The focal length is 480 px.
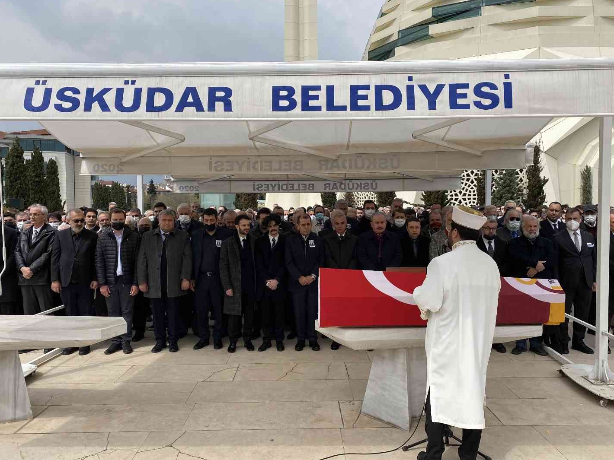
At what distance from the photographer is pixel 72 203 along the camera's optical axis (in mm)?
75544

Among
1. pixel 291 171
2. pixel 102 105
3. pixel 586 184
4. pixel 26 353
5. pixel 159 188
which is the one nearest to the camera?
pixel 102 105

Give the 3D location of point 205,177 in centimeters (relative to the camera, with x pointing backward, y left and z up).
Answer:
(-1031, 215, 112)

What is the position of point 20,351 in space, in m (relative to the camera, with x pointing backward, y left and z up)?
(-6.87, 4.05, -1.72)

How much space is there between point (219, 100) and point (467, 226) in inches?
80.8

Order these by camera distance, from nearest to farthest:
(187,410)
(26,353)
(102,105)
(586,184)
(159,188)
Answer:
(102,105), (187,410), (26,353), (586,184), (159,188)

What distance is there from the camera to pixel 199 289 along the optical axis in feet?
22.2

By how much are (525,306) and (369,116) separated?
6.63ft

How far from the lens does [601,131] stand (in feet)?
15.1

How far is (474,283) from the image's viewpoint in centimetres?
310

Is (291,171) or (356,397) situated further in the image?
(291,171)

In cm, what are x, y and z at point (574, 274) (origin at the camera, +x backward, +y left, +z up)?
(-635, -358, -60)

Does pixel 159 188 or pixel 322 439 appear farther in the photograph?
pixel 159 188

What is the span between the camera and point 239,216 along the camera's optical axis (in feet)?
21.8

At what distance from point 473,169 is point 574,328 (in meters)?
2.88

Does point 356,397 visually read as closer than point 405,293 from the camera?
No

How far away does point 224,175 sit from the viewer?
842cm

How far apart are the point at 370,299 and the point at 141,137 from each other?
472 cm

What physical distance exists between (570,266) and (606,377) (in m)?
1.94

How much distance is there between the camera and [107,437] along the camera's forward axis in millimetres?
3943

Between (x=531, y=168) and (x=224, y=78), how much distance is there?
3267 centimetres

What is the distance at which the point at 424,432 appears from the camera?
13.1 ft

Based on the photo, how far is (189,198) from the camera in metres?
76.2
